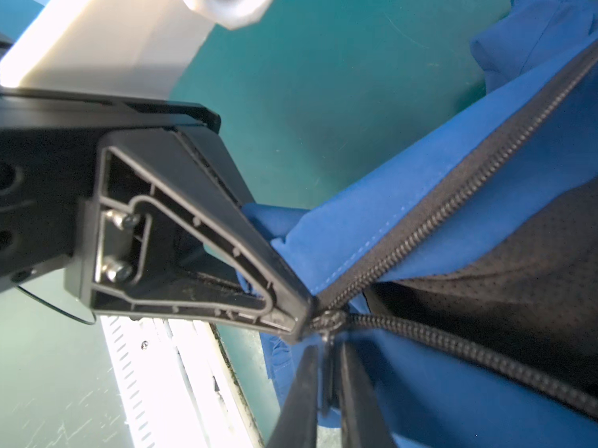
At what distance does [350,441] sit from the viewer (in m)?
0.06

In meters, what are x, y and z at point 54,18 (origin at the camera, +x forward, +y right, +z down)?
(0.076, -0.066, -0.053)

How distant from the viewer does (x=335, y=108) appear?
309mm

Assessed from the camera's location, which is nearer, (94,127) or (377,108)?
(94,127)

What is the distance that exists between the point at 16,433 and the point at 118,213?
50.3 centimetres

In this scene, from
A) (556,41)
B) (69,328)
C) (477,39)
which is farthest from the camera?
(69,328)

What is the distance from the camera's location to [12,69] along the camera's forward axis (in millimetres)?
80

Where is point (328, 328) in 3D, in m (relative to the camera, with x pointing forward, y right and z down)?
(0.086, 0.010, 0.031)

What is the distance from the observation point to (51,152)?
2.91 inches

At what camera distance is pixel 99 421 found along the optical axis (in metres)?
0.35

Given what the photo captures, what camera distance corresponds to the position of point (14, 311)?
1.461 ft

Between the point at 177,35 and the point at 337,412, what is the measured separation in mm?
130

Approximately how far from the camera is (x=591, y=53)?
0.07m

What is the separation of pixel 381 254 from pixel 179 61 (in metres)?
0.10

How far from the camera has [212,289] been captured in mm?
100

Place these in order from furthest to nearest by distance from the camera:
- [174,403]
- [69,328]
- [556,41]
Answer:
[69,328], [174,403], [556,41]

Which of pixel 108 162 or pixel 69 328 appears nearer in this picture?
pixel 108 162

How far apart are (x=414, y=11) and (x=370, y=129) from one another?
149 millimetres

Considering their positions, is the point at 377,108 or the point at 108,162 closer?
the point at 108,162

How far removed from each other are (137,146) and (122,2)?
0.125 ft

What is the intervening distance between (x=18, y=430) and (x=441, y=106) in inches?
25.06

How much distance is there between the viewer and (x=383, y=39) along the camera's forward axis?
11.82 inches

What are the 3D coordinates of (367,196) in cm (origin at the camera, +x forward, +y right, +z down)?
(8.1, 2.2, -0.8)
